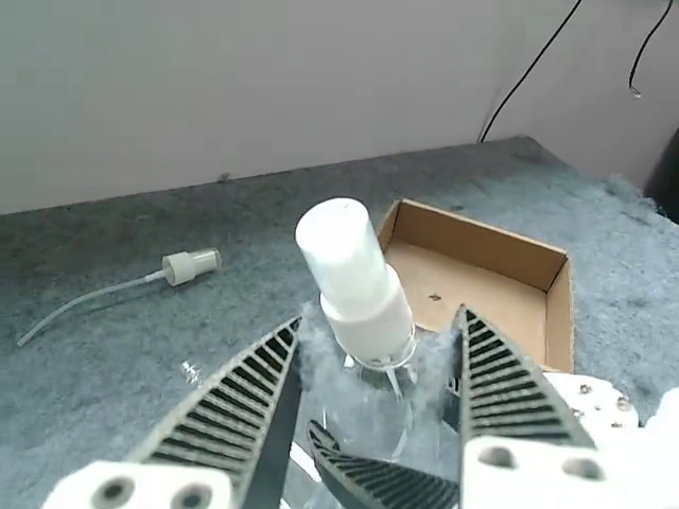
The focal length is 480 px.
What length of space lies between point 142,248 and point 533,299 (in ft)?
1.11

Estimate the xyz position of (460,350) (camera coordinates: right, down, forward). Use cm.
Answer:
(3.0, 2.4, 11.7)

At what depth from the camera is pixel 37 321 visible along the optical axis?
325 mm

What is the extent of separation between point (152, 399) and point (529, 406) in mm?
256

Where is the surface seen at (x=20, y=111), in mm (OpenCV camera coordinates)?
(-249, -111, 373)

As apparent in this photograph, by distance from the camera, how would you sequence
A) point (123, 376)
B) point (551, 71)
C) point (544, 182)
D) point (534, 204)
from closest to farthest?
point (123, 376), point (534, 204), point (544, 182), point (551, 71)

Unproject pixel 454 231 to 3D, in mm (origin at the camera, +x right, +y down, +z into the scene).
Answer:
(105, -20, 438)

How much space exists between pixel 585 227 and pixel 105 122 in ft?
1.64

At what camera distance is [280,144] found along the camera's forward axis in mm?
521

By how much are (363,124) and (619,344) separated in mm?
349

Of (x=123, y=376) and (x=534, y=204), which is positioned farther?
(x=534, y=204)

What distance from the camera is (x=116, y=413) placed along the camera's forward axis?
11.03 inches

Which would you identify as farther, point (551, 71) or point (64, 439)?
point (551, 71)

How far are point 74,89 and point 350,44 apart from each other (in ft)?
0.86

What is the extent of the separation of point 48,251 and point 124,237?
0.187ft

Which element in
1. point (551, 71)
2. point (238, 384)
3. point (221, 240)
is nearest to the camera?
point (238, 384)

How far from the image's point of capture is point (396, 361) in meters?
0.13

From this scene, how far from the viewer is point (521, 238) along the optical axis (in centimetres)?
41.8

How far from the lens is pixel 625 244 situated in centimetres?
52.0

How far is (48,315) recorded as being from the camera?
326 millimetres

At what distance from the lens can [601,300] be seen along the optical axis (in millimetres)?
434

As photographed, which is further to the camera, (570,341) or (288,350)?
(570,341)

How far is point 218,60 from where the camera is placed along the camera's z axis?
17.08 inches
